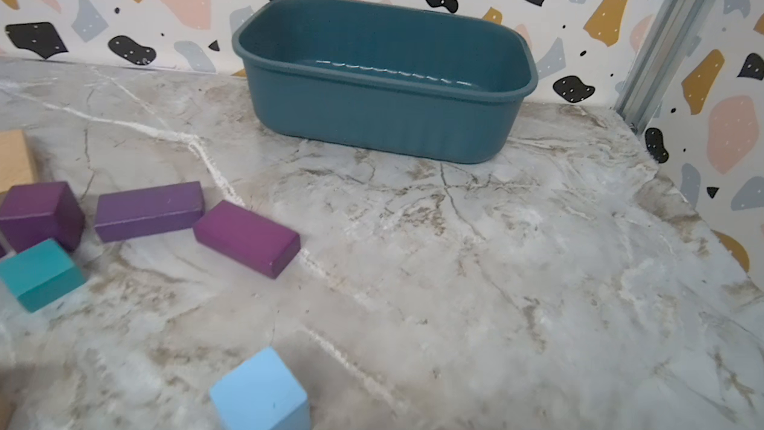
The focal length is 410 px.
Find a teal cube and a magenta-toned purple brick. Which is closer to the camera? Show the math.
Teal cube: pixel (42, 273), depth ≈ 21.5 cm
Magenta-toned purple brick: pixel (235, 231), depth ≈ 25.1 cm
Comparison: 21.5 < 25.1
Closer to the camera: teal cube
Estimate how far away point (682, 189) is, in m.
0.419
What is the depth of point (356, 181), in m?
0.318
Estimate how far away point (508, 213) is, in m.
0.306
